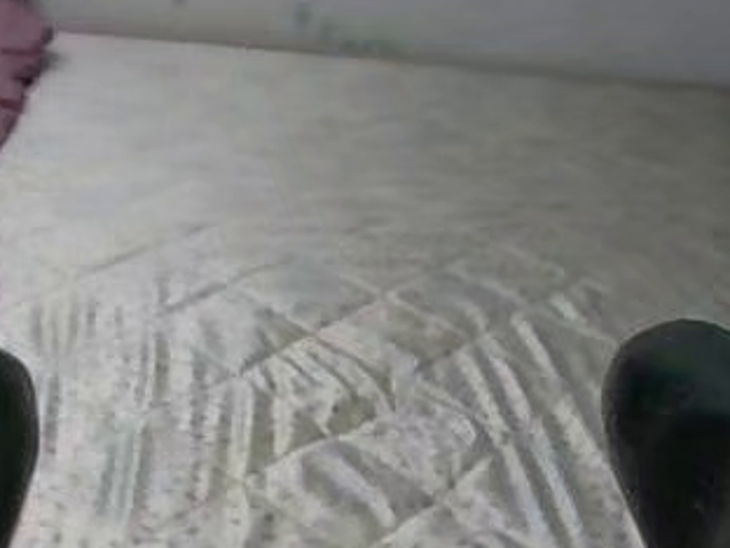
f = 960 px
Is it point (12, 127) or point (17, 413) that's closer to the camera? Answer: point (17, 413)
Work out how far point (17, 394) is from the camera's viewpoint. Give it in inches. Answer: 3.7 inches
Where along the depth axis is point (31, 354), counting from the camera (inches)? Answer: 27.5 inches
